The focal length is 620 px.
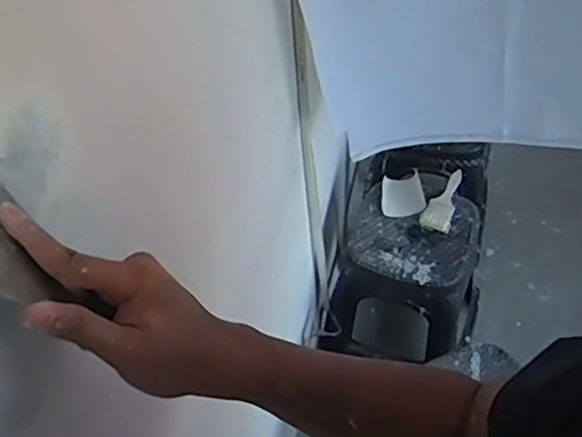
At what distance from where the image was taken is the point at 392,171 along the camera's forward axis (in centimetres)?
161.7

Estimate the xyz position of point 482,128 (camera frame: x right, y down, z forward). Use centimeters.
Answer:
(32.4, -15.2, 104.6)

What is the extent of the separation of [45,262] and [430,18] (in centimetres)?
67.6

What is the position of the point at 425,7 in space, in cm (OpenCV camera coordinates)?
(18.0, -28.3, 82.9)

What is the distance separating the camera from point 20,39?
1.124 ft

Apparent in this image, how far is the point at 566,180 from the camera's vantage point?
209.4 cm

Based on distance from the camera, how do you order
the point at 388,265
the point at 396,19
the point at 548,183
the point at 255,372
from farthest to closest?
the point at 548,183 > the point at 388,265 > the point at 396,19 > the point at 255,372

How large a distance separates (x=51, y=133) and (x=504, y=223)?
6.022ft

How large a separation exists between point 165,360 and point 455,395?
22.7cm

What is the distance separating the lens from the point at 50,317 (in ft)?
1.055

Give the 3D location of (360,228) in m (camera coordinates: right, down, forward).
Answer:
(0.164, 0.024, 1.459)

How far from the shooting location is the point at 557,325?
5.925ft

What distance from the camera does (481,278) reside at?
6.231ft

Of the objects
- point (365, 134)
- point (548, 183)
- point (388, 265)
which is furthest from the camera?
point (548, 183)

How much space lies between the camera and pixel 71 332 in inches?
13.02

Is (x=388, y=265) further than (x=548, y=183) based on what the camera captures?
No

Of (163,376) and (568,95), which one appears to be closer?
(163,376)

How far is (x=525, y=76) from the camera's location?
92.5cm

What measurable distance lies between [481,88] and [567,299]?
1.139m

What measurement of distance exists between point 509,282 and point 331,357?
62.83 inches

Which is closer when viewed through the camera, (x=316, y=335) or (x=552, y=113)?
(x=552, y=113)

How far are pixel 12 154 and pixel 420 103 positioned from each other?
2.563ft

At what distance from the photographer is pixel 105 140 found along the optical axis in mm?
572
